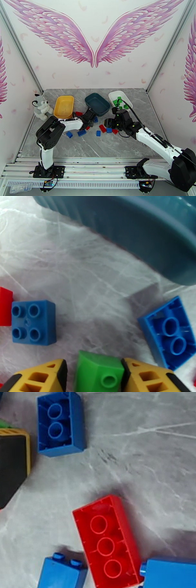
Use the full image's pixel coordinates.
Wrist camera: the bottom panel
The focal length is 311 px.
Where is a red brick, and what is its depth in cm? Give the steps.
Pixel: (106, 544)
Edges: (84, 552), (134, 536)
Span in pixels = sqrt((134 - 84)**2 + (552 - 536)**2) = 52 px
Actual span ~ 3.6 cm
Depth = focal length * actual span / span in pixels = 311 * 3.6 / 52 = 21.5 cm
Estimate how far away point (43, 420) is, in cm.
24.9
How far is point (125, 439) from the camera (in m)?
0.23
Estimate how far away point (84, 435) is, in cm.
24.4
